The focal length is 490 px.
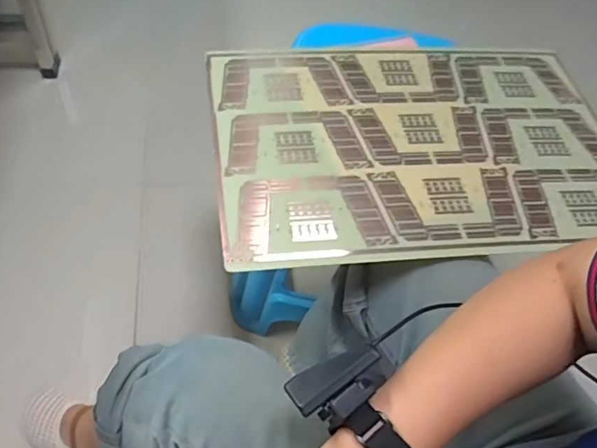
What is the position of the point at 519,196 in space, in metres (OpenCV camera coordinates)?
(0.251, -0.031, 0.595)

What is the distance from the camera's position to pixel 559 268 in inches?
14.50

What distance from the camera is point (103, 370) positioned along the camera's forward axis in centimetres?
148.1

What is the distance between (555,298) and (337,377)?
0.161m

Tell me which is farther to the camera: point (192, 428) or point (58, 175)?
point (58, 175)

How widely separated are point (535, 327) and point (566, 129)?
40.8cm

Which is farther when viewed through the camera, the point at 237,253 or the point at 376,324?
the point at 376,324

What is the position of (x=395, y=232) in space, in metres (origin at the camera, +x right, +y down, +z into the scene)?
(0.101, 0.009, 0.537)

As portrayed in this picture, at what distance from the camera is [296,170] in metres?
0.571

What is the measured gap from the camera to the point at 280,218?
0.525 metres

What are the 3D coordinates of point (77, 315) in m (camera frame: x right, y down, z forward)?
(-0.673, 0.277, 1.435)

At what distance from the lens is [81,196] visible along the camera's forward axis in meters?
1.368

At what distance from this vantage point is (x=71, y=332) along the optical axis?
1425 millimetres

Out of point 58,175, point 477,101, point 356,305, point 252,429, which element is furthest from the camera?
point 58,175

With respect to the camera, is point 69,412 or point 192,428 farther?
point 69,412

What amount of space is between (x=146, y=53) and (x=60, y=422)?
1639 millimetres

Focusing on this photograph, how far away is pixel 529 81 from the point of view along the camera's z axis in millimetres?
720

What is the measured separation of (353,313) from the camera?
58.4 cm

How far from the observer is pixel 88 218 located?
1.394 meters

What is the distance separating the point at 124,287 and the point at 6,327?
346 mm

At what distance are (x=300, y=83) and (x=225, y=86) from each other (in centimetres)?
9.9

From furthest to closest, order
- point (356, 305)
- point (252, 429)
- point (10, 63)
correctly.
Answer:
point (10, 63) → point (356, 305) → point (252, 429)

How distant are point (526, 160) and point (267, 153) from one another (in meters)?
0.317
